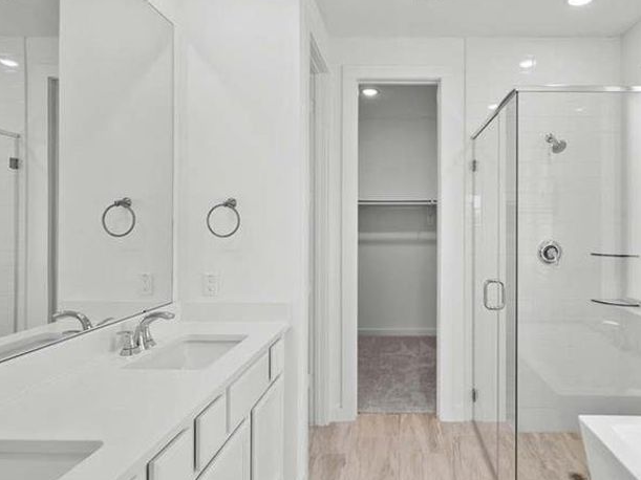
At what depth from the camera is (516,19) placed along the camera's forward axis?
301 cm

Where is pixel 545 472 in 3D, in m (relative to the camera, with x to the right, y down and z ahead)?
(1.02, 1.06, 2.15)

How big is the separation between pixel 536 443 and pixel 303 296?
1311mm

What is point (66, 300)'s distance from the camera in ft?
5.96

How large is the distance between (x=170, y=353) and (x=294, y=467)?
86 centimetres

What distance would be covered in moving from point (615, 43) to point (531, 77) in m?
0.63

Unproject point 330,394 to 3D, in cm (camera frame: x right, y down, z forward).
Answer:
(9, 105, 345)

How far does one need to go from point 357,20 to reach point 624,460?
2.81m

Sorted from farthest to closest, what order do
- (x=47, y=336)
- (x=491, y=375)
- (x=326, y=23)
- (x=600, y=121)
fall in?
(x=326, y=23) → (x=491, y=375) → (x=600, y=121) → (x=47, y=336)

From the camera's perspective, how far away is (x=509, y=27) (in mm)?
3143

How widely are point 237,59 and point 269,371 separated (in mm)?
1484

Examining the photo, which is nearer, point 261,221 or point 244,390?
point 244,390

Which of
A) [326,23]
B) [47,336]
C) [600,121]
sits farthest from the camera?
[326,23]

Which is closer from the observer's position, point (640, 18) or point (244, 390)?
point (244, 390)

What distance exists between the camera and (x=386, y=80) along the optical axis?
3.46 m

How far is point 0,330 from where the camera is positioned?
1559mm

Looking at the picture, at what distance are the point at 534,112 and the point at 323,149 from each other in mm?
1498

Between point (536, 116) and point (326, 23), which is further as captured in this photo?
point (326, 23)

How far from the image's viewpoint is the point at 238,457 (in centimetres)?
181

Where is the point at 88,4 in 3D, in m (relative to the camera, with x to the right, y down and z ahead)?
(-0.78, -0.82, 1.88)

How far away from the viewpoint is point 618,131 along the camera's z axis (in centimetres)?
220

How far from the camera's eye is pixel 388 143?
570 centimetres

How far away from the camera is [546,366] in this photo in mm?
2308
